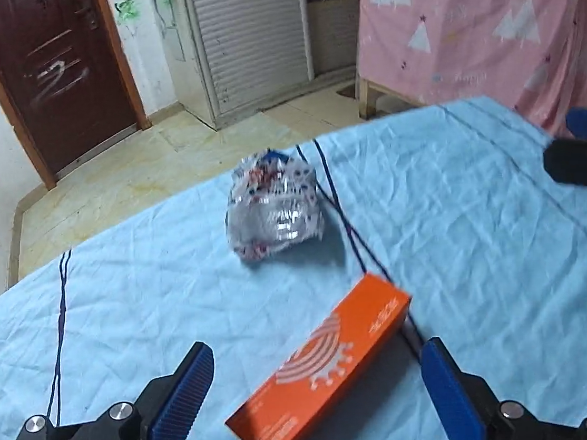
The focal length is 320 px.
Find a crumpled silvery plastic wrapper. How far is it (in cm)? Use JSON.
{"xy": [275, 209], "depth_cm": 17.7}
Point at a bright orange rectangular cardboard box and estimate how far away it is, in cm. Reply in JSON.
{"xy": [321, 370], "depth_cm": 11.8}
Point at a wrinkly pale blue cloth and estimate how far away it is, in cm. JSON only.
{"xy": [498, 241], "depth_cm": 18.2}
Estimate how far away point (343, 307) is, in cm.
13.5
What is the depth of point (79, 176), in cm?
172.1
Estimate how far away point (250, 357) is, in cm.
15.0
